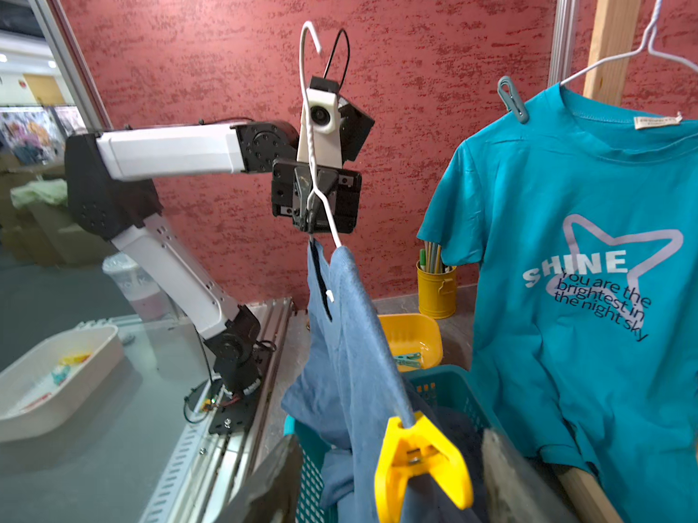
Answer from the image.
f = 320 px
In the image from the wrist camera, what shift lines the gripper up on the grey-blue clothespin @ (510, 96)? Answer: Move 15.1cm right and 9.8cm up.
By how much, and which way, is the teal basket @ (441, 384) off to the side of the gripper? Answer: Just about 7.8cm right.
How far ahead of the fingertips is the grey-blue clothespin @ (510, 96), measured along the gripper's pointing direction? Answer: 38.9cm ahead.
Along the line the hand is pointing, how far ahead of the fingertips does the teal basket lie? Answer: 29.1cm more.
